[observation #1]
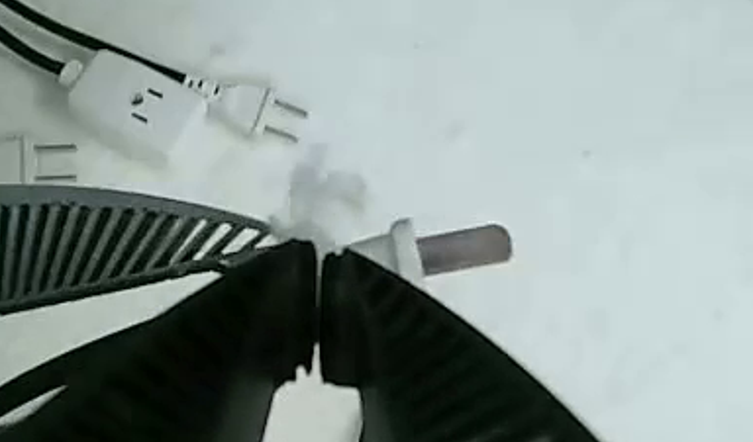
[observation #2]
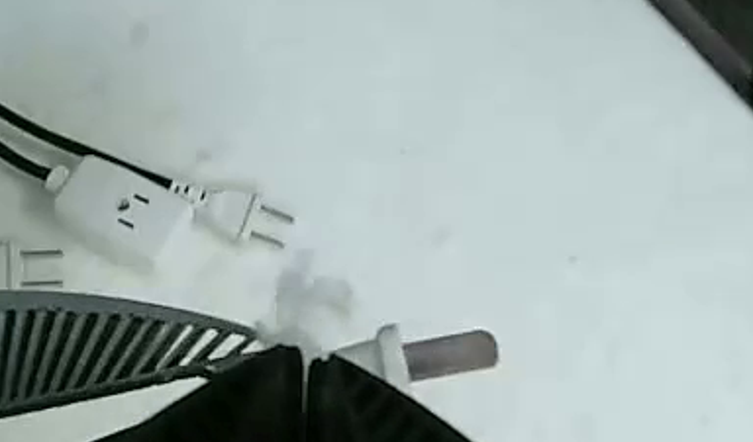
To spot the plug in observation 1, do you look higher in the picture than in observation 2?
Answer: yes
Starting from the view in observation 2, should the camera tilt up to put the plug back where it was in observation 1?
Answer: no
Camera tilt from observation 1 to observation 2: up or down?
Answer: up
